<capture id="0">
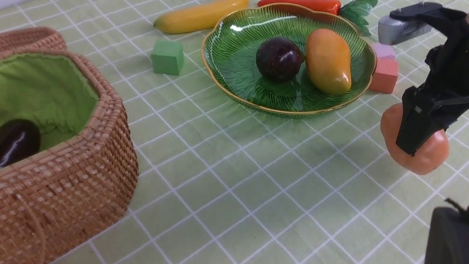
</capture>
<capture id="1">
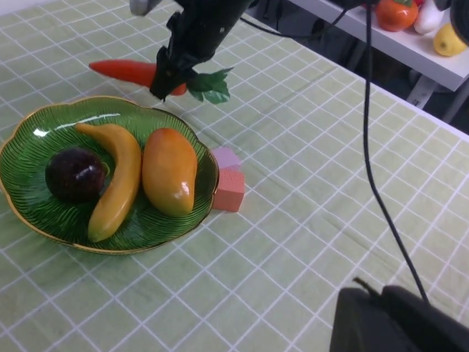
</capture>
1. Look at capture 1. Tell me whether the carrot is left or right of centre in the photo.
Left.
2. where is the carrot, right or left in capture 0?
Right.
